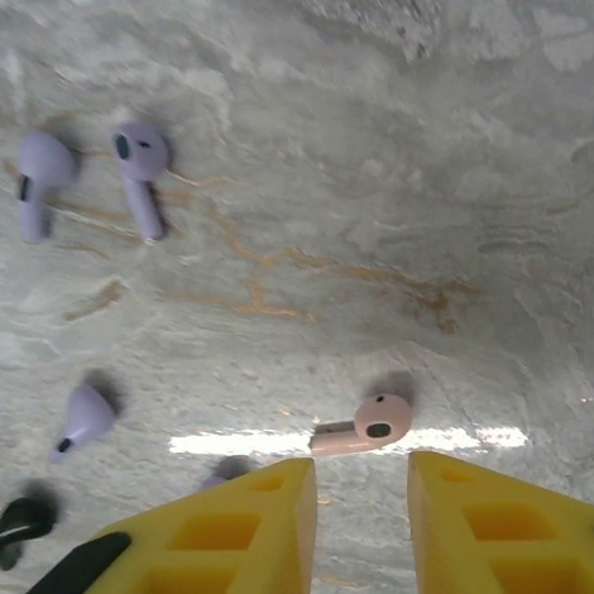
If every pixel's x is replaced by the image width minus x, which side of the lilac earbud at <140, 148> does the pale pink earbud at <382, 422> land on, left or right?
left
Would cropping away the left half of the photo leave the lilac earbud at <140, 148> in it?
no
